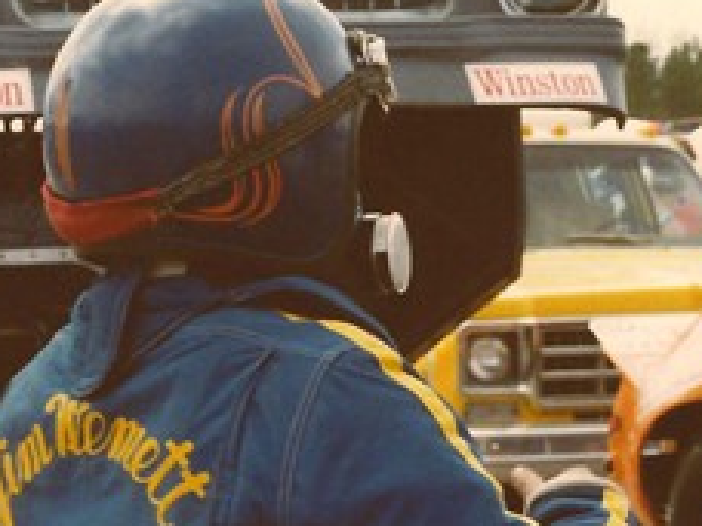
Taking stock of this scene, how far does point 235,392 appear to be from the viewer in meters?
2.14

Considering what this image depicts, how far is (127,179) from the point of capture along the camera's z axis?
2233 millimetres

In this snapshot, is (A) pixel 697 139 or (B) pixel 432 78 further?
(A) pixel 697 139

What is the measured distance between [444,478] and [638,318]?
847 cm

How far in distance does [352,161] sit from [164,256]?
0.62 feet

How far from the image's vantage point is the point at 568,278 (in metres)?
10.8

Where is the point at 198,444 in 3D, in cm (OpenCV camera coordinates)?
(-13, 15, 214)

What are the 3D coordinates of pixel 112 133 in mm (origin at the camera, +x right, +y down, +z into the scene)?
(-208, -113, 2240)

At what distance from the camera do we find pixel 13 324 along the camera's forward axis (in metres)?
5.36

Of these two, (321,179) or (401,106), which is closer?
(321,179)

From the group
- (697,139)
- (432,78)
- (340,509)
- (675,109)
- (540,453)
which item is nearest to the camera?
(340,509)

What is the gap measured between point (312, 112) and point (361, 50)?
125mm

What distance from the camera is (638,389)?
28.4 ft

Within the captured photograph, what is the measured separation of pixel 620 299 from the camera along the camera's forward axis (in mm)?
10535

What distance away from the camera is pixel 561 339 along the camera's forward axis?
10.5 metres

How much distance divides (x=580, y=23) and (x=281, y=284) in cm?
291

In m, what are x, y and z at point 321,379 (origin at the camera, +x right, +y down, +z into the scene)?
(-0.02, 0.10, 2.10)

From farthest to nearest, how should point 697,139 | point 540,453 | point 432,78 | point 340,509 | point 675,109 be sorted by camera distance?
point 675,109
point 697,139
point 540,453
point 432,78
point 340,509

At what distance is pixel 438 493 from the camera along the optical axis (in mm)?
2045

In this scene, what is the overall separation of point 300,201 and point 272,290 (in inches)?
3.2

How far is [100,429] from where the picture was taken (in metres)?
2.25

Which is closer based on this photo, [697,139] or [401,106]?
[401,106]

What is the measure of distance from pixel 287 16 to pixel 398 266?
0.26 meters
